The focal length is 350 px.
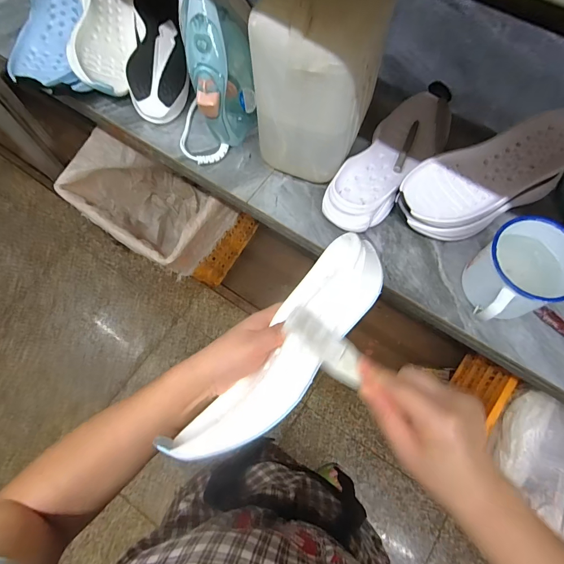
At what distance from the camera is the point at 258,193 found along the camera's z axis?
1.818 feet

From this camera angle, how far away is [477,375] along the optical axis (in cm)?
103.3

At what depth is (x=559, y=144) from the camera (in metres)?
0.48

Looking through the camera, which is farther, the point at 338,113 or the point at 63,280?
the point at 63,280

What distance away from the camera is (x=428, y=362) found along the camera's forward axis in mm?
1307

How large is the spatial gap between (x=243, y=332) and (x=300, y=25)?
0.30m

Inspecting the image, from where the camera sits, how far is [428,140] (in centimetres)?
55.6

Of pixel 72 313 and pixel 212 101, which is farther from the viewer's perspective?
pixel 72 313

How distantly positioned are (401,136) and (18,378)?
5.389 ft

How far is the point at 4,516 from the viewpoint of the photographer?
28.2 cm

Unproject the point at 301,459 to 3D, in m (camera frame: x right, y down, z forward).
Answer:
(0.072, 0.651, 1.264)

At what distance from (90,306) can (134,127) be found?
1.13m

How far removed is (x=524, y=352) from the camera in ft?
1.49

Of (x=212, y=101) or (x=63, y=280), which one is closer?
(x=212, y=101)

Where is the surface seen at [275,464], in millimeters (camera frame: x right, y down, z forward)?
(-8, 258, 491)

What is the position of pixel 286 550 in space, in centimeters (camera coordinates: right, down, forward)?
(0.4, 19.5, 25.0)

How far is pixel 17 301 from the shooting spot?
157.6 cm

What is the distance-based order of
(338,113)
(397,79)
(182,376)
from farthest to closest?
1. (397,79)
2. (338,113)
3. (182,376)

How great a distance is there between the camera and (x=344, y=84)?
15.04 inches

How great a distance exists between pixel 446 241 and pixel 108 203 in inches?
44.23

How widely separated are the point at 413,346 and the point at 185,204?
1.06 meters

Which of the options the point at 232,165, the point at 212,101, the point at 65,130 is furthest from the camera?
the point at 65,130

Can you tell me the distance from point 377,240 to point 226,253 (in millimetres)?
905
